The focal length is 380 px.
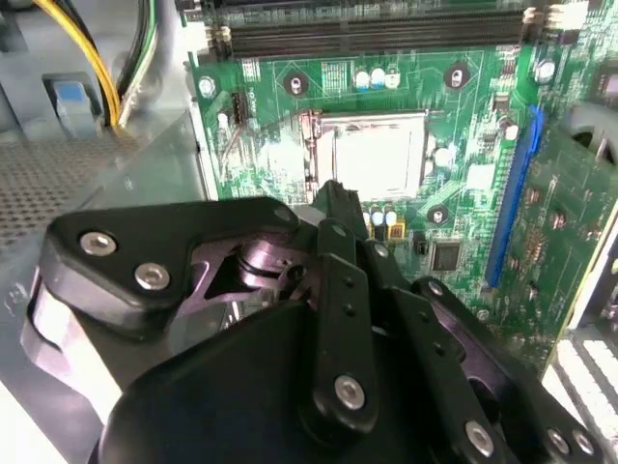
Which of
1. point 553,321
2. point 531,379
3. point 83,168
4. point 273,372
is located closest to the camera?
point 273,372

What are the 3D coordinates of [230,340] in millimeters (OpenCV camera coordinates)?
(-15, 21, 71)

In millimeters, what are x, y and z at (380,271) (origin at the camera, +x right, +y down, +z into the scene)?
(22, 12, 115)

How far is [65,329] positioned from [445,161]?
181mm

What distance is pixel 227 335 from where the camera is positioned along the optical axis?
7.3 cm

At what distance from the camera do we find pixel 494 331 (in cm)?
22.9

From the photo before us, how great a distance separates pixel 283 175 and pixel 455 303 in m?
0.120

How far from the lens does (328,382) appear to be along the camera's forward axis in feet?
0.208

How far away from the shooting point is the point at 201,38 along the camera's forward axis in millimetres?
158

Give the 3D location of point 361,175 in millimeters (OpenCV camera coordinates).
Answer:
(28, -28, 200)

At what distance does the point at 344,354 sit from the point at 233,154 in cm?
15.5

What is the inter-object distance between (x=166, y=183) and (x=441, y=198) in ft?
0.470

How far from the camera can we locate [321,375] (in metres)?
0.064

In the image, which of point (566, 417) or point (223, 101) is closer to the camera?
point (566, 417)

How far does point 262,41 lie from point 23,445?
0.166 meters

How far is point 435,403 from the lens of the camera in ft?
0.231

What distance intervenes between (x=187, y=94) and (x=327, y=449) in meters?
0.184

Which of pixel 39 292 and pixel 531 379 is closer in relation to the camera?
pixel 39 292

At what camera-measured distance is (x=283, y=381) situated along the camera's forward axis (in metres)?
0.068

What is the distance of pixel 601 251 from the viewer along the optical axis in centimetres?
14.0

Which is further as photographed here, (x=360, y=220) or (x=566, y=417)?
(x=360, y=220)

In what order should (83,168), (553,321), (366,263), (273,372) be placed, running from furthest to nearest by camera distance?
(553,321)
(83,168)
(366,263)
(273,372)

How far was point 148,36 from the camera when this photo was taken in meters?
0.167
